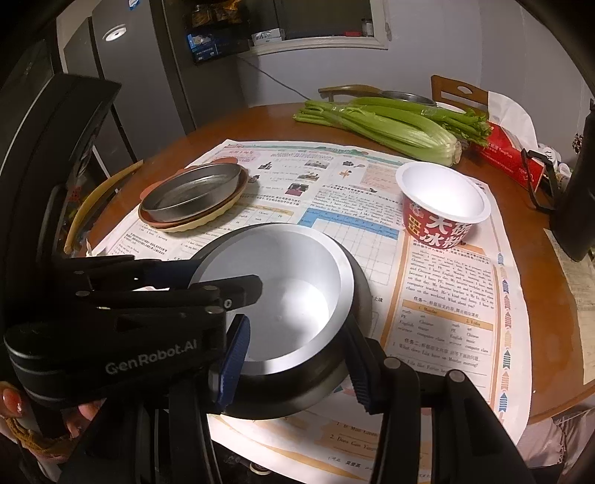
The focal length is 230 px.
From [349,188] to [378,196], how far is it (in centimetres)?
3.9

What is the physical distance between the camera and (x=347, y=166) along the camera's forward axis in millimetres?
314

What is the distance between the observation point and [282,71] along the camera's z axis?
3.461 ft

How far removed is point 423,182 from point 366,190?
0.247 feet

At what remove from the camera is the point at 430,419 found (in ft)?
0.359

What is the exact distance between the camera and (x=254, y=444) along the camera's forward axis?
0.119 meters

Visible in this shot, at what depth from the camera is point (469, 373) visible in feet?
0.401

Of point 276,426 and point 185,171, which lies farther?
point 185,171

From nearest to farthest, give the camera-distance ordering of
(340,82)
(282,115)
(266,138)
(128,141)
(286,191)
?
(286,191)
(266,138)
(282,115)
(128,141)
(340,82)

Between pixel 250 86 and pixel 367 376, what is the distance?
1639 millimetres

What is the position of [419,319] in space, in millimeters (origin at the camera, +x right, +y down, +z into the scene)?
(100, 47, 161)

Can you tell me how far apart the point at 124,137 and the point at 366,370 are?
1492 millimetres

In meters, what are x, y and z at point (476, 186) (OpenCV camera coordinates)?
(0.202, -0.082, 0.184)

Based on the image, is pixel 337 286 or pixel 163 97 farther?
pixel 163 97

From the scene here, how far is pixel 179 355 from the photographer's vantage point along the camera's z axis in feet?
0.205

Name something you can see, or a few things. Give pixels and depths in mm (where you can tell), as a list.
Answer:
- dark outer wall [361,298]
- red paper bowl [442,205]: 227 mm
- round wooden table [521,223]
- metal pan [193,190]: 293 mm

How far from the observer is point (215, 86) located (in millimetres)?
928

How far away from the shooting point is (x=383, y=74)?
92.6cm
